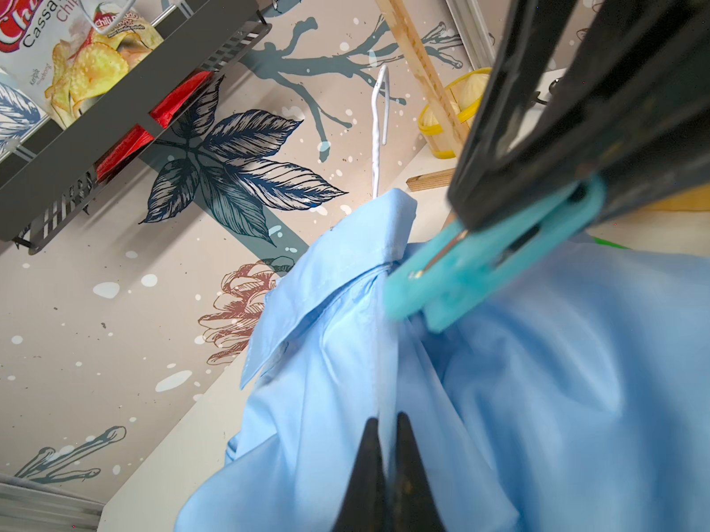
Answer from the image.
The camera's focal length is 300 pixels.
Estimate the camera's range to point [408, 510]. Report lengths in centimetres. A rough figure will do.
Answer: 6 cm.
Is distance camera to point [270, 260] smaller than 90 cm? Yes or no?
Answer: Yes.
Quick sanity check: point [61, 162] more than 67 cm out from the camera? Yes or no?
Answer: No.
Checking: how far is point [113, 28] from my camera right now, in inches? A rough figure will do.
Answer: 14 in.
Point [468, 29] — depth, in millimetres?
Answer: 648 mm.
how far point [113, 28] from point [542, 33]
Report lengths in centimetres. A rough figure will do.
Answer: 48 cm.
